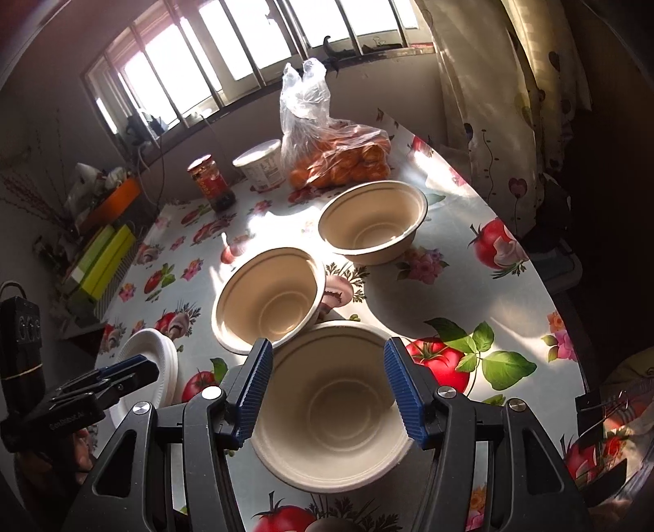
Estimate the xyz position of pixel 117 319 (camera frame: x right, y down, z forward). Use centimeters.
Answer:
(-48.5, 9.7, 42.9)

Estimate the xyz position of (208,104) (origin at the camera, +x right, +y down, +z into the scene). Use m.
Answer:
(-0.365, -0.533, 0.576)

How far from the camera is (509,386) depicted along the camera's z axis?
0.150 m

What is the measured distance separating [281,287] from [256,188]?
356 mm

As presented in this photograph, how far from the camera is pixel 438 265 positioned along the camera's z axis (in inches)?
10.01

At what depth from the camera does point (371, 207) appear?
0.315m

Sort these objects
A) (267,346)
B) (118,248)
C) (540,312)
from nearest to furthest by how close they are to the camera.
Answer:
(267,346), (540,312), (118,248)

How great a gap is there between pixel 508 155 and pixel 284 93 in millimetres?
418

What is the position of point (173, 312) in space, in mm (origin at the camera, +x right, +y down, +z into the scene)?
(-257, 58, 365)

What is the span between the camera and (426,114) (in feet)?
1.861

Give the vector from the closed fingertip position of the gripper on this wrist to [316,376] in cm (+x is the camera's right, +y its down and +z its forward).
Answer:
(-1.0, 5.0, 8.0)

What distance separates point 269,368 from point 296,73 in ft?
1.342

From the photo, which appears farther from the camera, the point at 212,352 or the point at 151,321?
the point at 151,321

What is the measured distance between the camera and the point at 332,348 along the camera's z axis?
20.3 cm

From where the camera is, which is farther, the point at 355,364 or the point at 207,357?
the point at 207,357

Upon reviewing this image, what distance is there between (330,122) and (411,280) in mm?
338

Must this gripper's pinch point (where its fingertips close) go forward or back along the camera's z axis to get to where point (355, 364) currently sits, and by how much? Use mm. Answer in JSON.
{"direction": "forward", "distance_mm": 73}

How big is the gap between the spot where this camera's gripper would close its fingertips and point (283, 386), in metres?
0.095

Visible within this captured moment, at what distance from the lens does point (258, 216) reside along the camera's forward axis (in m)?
0.465

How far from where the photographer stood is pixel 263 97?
55.8 centimetres

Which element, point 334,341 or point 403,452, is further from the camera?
point 334,341

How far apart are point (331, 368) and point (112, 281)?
731mm

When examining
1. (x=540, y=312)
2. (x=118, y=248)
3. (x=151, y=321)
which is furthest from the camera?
(x=118, y=248)

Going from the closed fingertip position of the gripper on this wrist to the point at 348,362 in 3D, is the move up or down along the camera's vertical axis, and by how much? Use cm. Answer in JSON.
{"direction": "down", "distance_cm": 3.5}

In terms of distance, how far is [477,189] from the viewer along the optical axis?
43.7 centimetres

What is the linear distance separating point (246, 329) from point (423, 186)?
0.323 m

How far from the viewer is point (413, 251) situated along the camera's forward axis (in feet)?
0.913
